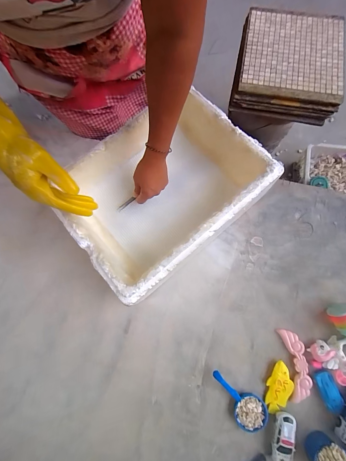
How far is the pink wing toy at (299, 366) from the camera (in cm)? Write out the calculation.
Edges: (284, 329), (299, 402)
Physical size ≈ 16.3 cm
Apparent size = √((299 − 284)² + (402 − 329)²) = 75 px
Focal length ≈ 230 px
Depth = focal length × physical size ÷ apparent size = 230 × 16.3 ÷ 75 = 50.0 cm
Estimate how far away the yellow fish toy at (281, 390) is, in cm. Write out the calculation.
Edges: (288, 369), (268, 410)
Physical size ≈ 9.8 cm
Apparent size = √((288 − 268)² + (410 − 369)²) = 46 px
Depth = focal length × physical size ÷ apparent size = 230 × 9.8 ÷ 46 = 49.0 cm
